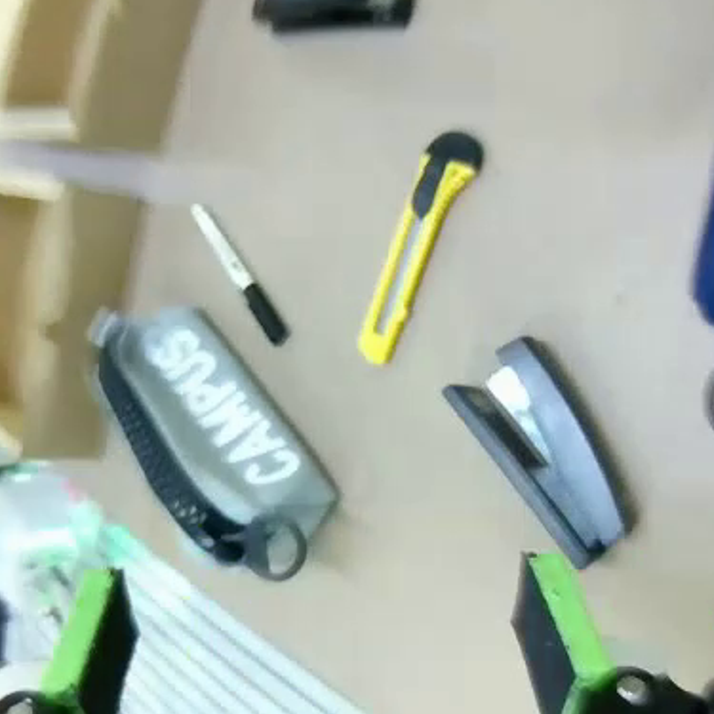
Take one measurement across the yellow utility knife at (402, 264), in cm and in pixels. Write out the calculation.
Real size ≈ 14.6 cm
Edge pixels: (362, 351), (464, 134)
Apparent size = √((464 - 362)² + (351 - 134)²) = 240 px
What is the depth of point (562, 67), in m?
0.338
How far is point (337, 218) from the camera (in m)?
0.447
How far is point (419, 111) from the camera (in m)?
0.403
